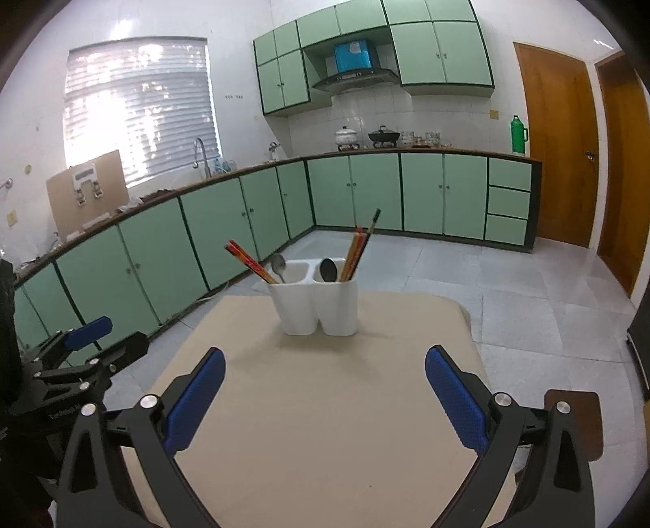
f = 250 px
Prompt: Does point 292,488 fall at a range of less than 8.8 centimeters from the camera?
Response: No

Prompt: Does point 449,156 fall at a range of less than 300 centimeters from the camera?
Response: Yes

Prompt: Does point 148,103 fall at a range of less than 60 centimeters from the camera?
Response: No

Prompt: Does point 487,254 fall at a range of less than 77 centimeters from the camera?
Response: No

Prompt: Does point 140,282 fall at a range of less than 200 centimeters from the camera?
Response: Yes

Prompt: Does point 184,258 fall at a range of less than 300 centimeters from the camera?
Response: Yes

